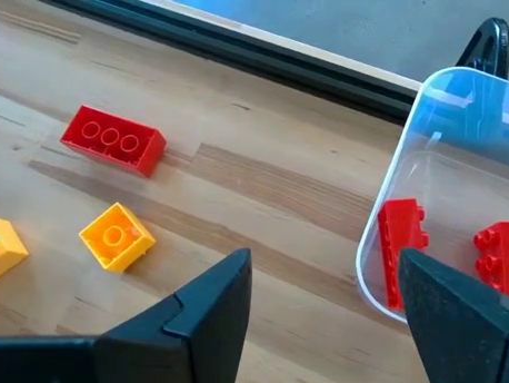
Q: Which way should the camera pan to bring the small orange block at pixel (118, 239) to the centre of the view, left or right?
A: Left
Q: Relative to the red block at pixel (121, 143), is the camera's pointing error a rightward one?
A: Yes
